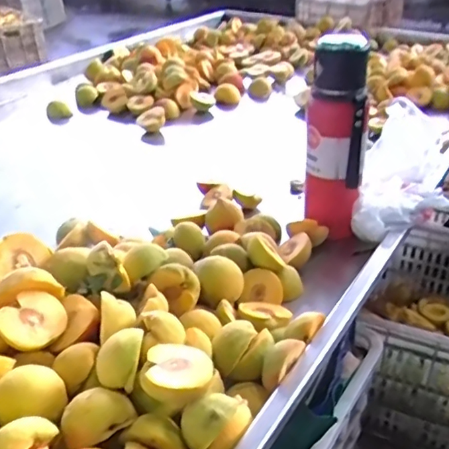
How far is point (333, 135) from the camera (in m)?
0.703
